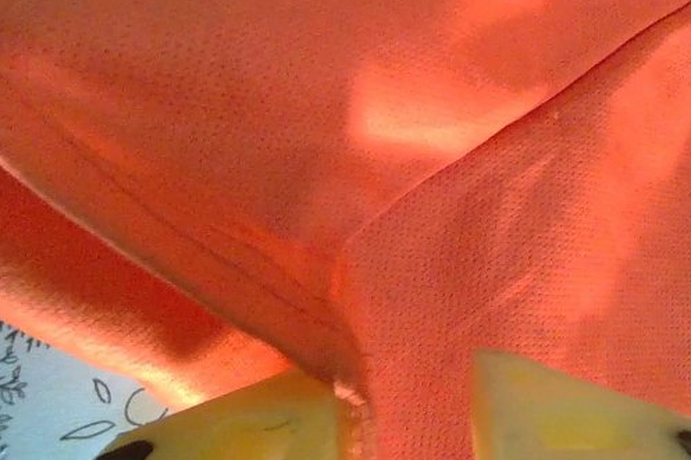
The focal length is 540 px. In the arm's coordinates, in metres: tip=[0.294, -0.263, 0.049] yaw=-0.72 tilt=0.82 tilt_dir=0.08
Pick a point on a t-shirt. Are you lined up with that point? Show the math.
T-shirt: pixel (371, 56)
Spot straight below the gripper: (360, 360)
Offset right in the picture ≈ 0.002 m
Offset up in the picture ≈ 0.062 m
Picture right, in the arm's axes = (cos(yaw), sin(yaw)) = (cos(-0.72), sin(-0.72)) = (0.752, -0.659)
Picture up, in the arm's axes = (-sin(yaw), cos(yaw)) = (0.659, 0.752)
Move = offset right × picture right + offset up × picture up = 0.002 × (0.752, -0.659) + 0.062 × (0.659, 0.752) = (0.042, 0.045) m
New position = tip + move = (0.294, -0.263) + (0.042, 0.045) = (0.336, -0.218) m
Distance to move = √(0.042² + 0.045²) = 0.062 m
Lined up (within 0.02 m)? 0.062 ≥ 0.02, so no
